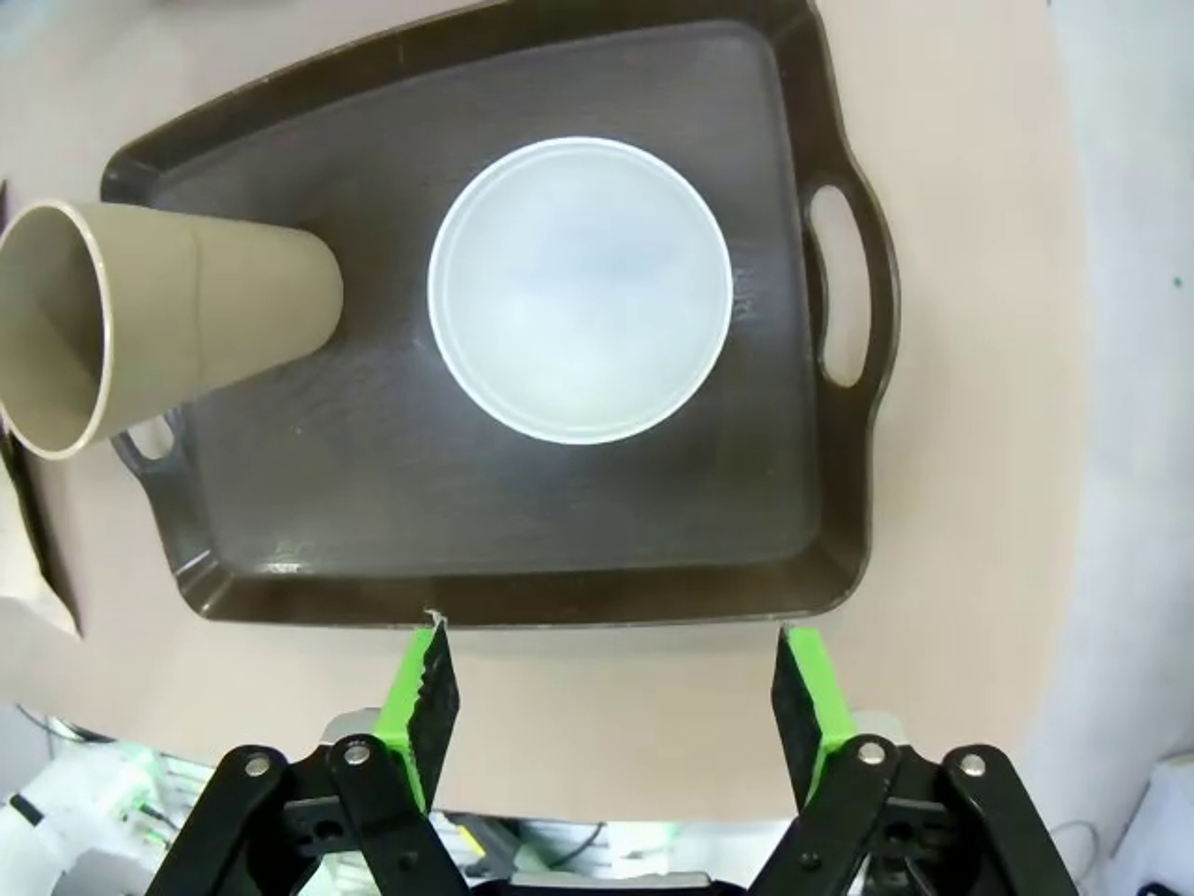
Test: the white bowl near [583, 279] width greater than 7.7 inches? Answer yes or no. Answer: no
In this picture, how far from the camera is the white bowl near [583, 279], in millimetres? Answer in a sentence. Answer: From the viewpoint of this photo, the white bowl near [583, 279] is 290 millimetres away.
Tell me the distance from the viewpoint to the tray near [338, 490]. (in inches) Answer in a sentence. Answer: Seen from the camera, the tray near [338, 490] lies at a depth of 13.6 inches.
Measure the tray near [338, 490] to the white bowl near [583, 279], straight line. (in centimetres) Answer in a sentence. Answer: The tray near [338, 490] and the white bowl near [583, 279] sit about 17.2 centimetres from each other.
